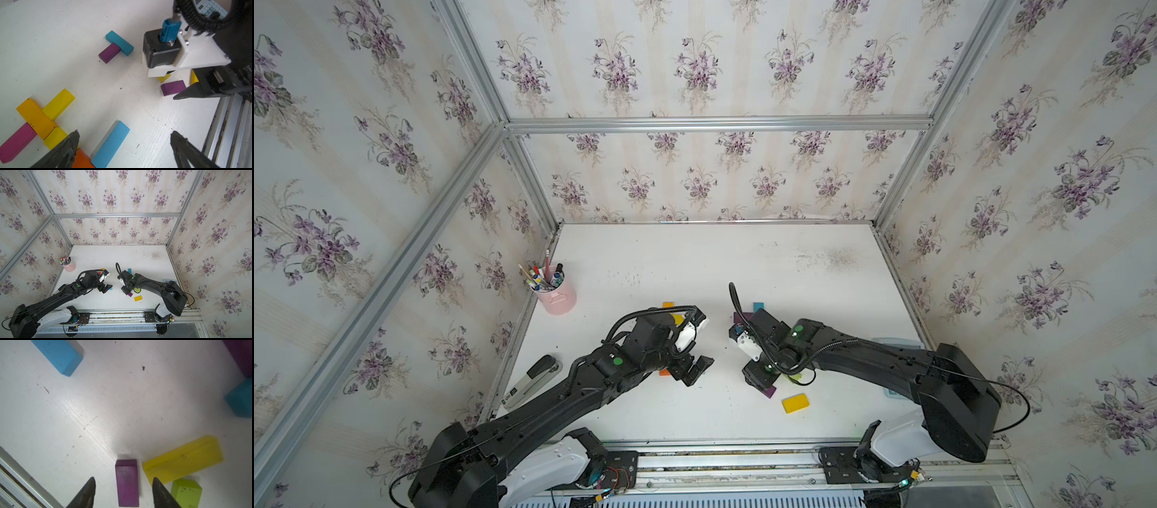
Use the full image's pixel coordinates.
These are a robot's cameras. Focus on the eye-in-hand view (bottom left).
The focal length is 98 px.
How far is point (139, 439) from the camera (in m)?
0.13
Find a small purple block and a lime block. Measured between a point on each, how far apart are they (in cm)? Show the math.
Small purple block: pixel (126, 482), depth ≈ 12.8 cm
Lime block: pixel (185, 494), depth ≈ 12.6 cm
Difference across the image ≈ 7.6 cm
Depth difference = 12.8 - 12.6 = 0.2 cm
Straight-line distance = √(difference across the image² + depth difference²) = √(7.6² + 0.2²) = 7.6 cm
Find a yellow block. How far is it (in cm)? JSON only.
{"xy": [181, 459], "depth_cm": 11.7}
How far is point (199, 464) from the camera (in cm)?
11.6
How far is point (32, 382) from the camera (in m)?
0.13
